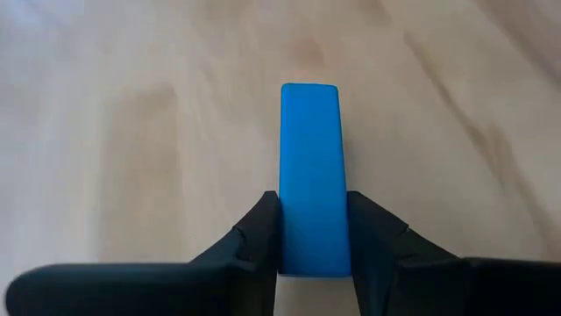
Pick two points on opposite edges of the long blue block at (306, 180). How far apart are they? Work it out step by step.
Actual span ~ 2.3 cm
Edge pixels: (279, 181), (344, 179)
Apparent span = sqrt((344 - 279)**2 + (181 - 179)**2) = 65 px
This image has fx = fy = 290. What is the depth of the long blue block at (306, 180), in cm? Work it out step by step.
Depth = focal length * actual span / apparent span = 290 * 2.3 / 65 = 10.3 cm
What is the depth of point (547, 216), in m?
0.109
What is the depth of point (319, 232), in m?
0.093
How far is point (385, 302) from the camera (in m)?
0.066
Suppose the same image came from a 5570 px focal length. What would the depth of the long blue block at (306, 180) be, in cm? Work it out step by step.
Depth = focal length * actual span / apparent span = 5570 * 2.3 / 65 = 197.1 cm
